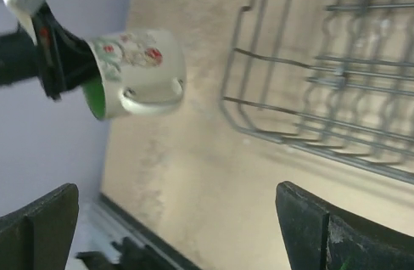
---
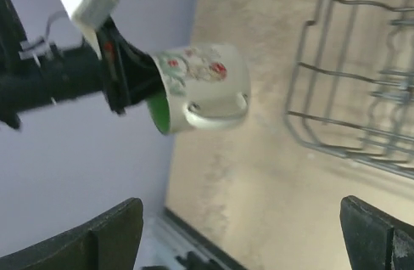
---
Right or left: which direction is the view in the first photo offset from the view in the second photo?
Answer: right
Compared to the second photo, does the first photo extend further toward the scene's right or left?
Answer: right
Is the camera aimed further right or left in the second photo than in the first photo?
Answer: left
